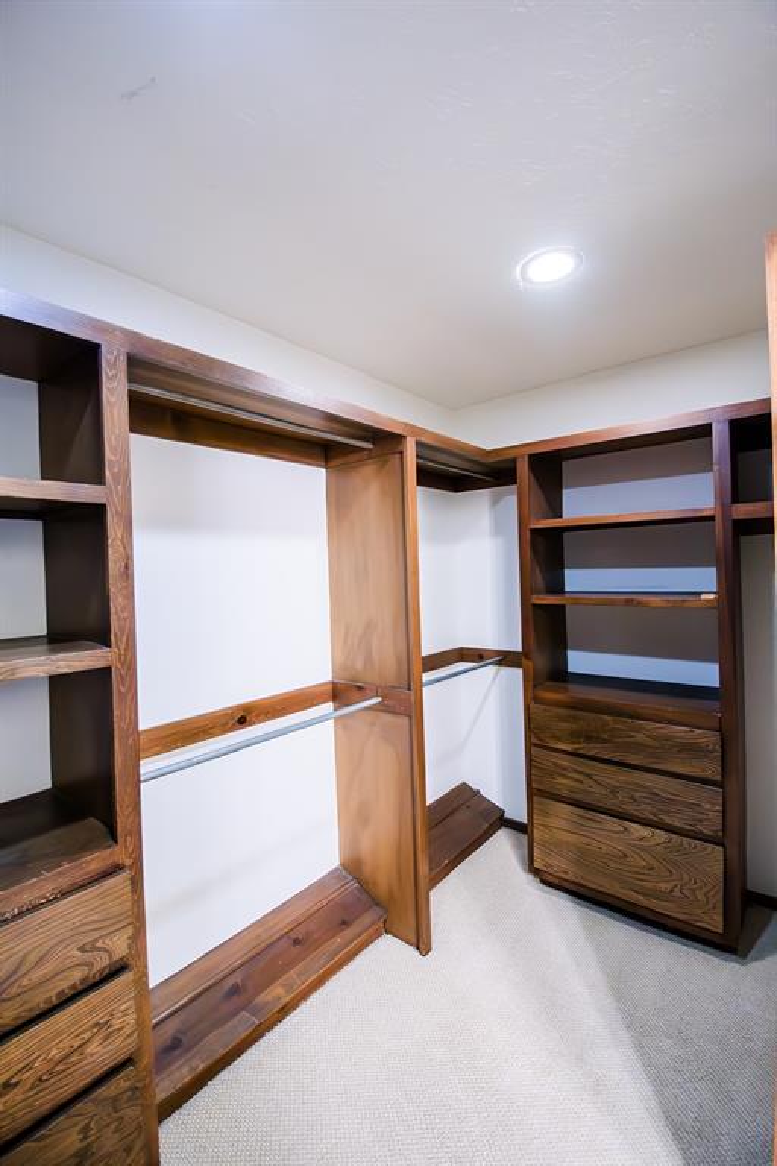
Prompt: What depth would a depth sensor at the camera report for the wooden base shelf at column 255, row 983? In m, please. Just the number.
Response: 1.98

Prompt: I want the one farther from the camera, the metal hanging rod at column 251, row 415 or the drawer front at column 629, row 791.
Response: drawer front

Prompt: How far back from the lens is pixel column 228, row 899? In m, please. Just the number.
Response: 2.08

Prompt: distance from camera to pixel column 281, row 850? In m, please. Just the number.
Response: 2.26

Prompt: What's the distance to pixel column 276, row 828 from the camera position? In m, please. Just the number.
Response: 2.24

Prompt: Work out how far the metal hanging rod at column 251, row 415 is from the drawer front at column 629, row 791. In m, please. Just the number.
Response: 1.87

